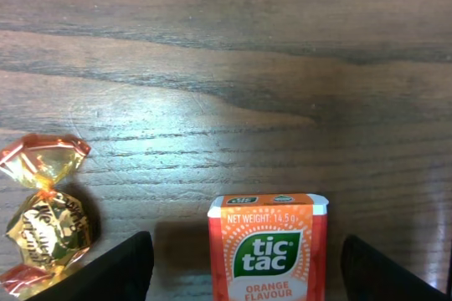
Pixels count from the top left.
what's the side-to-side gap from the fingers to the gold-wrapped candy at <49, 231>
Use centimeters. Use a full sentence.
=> For the fingers to line up with the gold-wrapped candy at <49, 231>, the hand should shift 6.3 cm to the left.
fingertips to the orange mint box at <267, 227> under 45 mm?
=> Yes.
